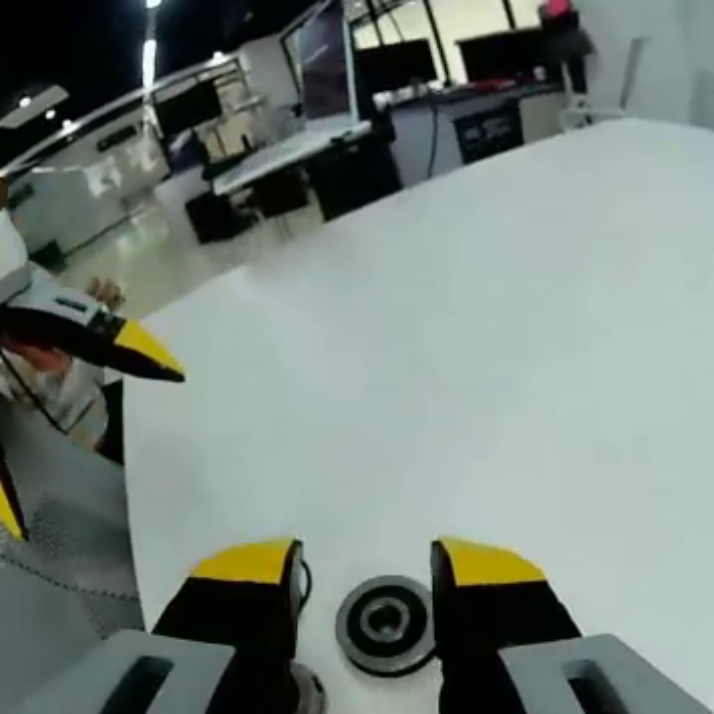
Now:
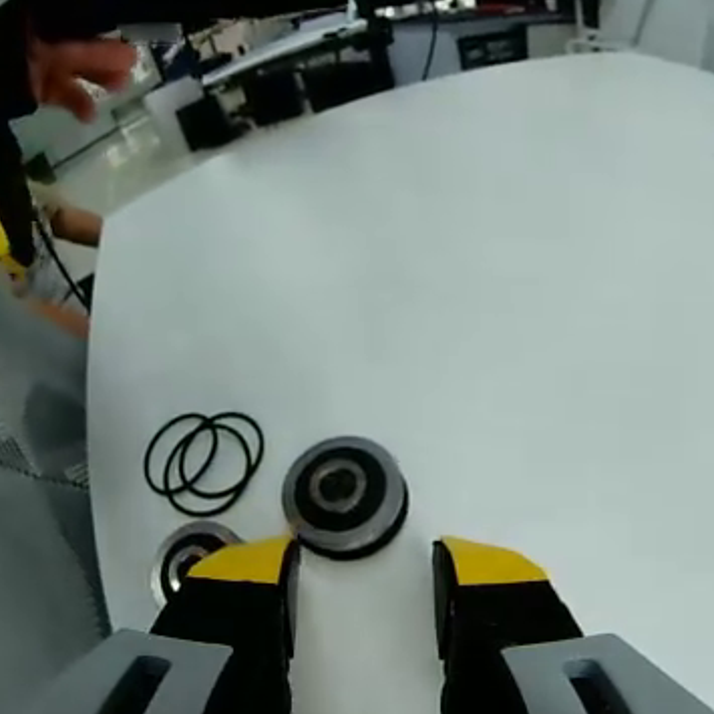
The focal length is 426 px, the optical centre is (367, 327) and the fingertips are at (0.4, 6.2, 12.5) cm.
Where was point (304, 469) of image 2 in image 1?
[355, 604]
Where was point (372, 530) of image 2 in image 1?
[416, 654]
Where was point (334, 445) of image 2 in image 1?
[379, 584]
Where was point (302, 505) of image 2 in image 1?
[354, 635]
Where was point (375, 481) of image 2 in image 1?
[416, 614]
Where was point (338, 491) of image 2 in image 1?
[385, 621]
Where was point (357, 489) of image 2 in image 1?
[401, 623]
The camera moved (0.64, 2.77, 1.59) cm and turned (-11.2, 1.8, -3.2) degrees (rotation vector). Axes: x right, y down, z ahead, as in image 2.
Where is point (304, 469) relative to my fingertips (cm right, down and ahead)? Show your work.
In image 1: (355, 604)
Lens distortion: too large to triangulate
Depth by eye ≈ 14.1 cm
Right of the camera ≈ -2.2 cm
Down from the camera ≈ 4.9 cm
From the fingertips = (right, down, depth) - fingertips = (-2.2, 4.9, 14.1) - (0.4, 6.2, 12.5) = (-2.6, -1.3, 1.6) cm
Would the fingertips close on that exact spot? no
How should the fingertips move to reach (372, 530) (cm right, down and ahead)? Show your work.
In image 1: (416, 654)
Lens distortion: too large to triangulate
Depth by eye ≈ 12.3 cm
Right of the camera ≈ 0.1 cm
Down from the camera ≈ 6.4 cm
From the fingertips = (right, down, depth) - fingertips = (0.1, 6.4, 12.3) - (0.4, 6.2, 12.5) = (-0.3, 0.2, -0.2) cm
Would the fingertips close on that exact spot? yes
